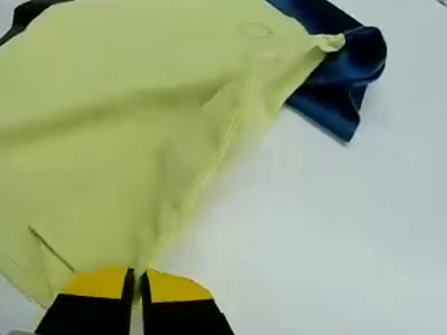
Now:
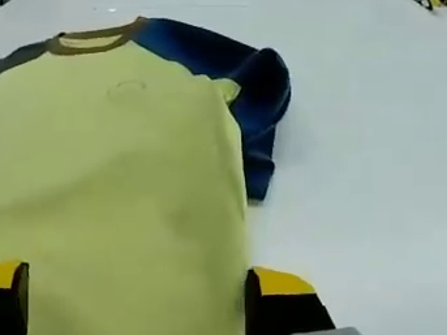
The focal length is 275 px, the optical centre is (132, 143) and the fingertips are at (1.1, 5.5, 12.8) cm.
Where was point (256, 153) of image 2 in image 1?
[351, 100]
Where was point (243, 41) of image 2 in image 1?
[352, 16]
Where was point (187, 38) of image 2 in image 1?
[306, 2]
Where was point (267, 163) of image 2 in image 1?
[355, 115]
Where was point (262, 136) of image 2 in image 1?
[356, 88]
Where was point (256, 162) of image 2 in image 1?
[349, 109]
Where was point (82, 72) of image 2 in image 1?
[204, 4]
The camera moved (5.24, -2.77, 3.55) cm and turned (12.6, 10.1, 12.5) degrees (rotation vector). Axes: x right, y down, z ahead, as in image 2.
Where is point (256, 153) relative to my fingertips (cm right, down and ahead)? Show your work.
Same point in image 1: (351, 100)
Lens distortion: too large to triangulate
Estimated depth ≈ 15.4 cm
Right of the camera ≈ 7.5 cm
Down from the camera ≈ 0.6 cm
From the fingertips = (right, down, depth) - fingertips = (7.5, 0.6, 15.4) - (1.1, 5.5, 12.8) = (6.4, -4.9, 2.6) cm
Would the fingertips close on that exact spot? no
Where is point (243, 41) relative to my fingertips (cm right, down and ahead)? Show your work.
Same point in image 1: (352, 16)
Lens distortion: too large to triangulate
Estimated depth ≈ 27.5 cm
Right of the camera ≈ 12.4 cm
Down from the camera ≈ -11.5 cm
From the fingertips = (right, down, depth) - fingertips = (12.4, -11.5, 27.5) - (1.1, 5.5, 12.8) = (11.3, -17.0, 14.7) cm
Would the fingertips close on that exact spot? no
